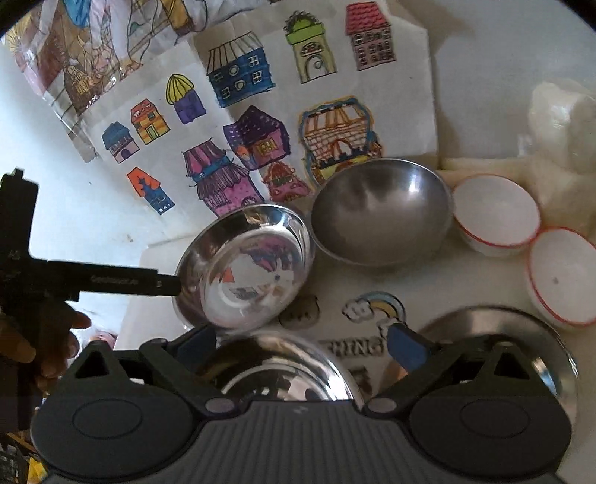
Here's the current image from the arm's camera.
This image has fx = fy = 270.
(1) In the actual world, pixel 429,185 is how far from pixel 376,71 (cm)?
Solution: About 11.4 centimeters
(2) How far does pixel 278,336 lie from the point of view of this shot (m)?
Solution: About 0.205 meters
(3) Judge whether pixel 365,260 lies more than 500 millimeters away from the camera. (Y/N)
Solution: N
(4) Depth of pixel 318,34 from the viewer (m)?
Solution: About 0.176 meters
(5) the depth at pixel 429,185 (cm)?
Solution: About 22.3 centimeters
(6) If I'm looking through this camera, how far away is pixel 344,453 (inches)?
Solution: About 1.6 inches
